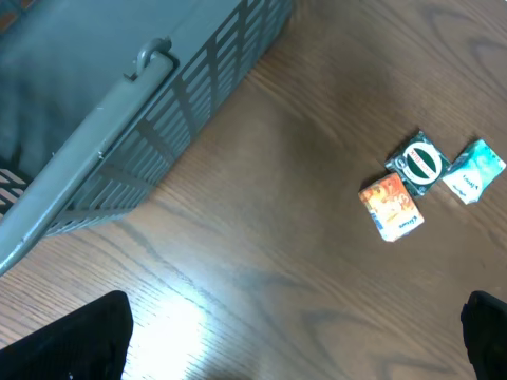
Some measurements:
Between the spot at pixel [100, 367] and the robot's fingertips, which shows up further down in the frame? In the frame, the spot at pixel [100, 367] appears further down.
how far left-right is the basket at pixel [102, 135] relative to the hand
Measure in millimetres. Approximately 98 mm to the left.
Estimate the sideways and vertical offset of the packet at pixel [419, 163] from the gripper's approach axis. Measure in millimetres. Aligning the claw with the packet at pixel [419, 163] in the gripper frame takes 164 mm to the right and 93 mm down.
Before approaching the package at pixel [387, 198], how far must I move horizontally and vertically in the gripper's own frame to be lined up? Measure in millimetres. Shift 116 mm to the right and 126 mm down.
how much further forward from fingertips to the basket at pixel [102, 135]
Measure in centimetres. Roughly 9.9 cm ahead of the tips.
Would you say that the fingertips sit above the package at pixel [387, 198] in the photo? No.
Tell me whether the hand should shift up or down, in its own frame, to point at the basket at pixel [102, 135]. In gripper coordinates, pointing straight at the basket at pixel [102, 135] requires the gripper to move up.
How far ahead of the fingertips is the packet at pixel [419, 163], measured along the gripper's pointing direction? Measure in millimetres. It's 349 mm.
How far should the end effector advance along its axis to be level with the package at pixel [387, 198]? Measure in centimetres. About 31.0 cm, forward only.
